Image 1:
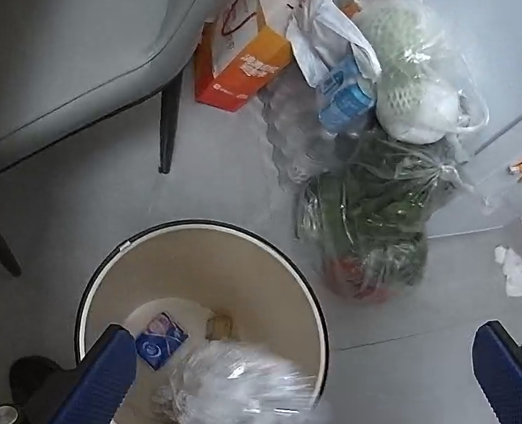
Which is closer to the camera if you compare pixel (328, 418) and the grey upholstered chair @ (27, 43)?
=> The grey upholstered chair @ (27, 43)
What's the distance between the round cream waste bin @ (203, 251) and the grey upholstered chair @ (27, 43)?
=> 31.9 cm
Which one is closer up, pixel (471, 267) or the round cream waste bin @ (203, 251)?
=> The round cream waste bin @ (203, 251)
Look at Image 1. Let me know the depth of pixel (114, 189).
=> 84.0 cm
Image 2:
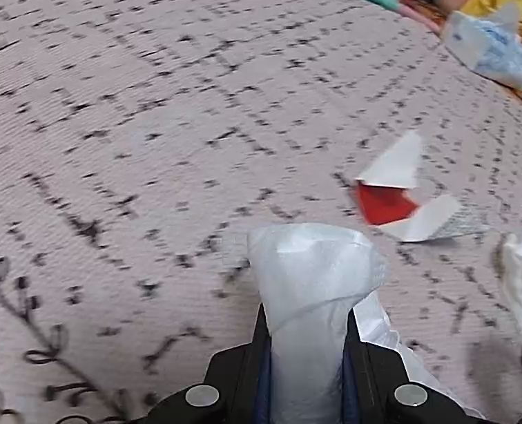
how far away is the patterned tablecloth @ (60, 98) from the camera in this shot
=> 20.8 cm
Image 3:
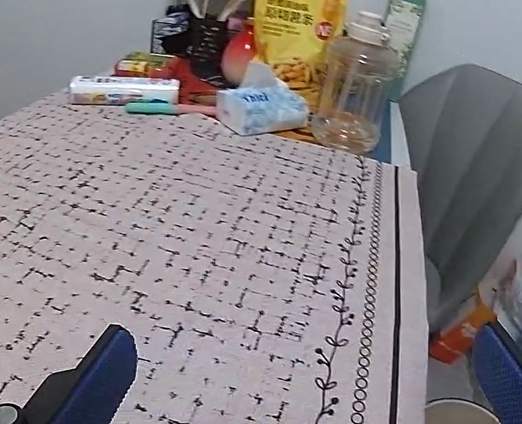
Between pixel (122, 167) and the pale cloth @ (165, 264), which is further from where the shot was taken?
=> Pixel (122, 167)
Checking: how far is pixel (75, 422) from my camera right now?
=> 7.8 cm
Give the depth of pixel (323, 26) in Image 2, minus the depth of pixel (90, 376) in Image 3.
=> 29.7 cm
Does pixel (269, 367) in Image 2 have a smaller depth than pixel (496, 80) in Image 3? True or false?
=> True
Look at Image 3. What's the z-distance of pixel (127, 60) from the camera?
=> 74.0 cm
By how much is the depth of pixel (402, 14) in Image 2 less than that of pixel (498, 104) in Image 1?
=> 13.5 cm
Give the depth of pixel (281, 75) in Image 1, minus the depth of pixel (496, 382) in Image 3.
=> 84.4 cm
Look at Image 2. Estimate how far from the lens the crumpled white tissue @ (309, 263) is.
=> 10.9 cm
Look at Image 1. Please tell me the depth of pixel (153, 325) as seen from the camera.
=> 57.6 cm
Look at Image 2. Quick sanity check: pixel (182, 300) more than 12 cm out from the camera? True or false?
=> True
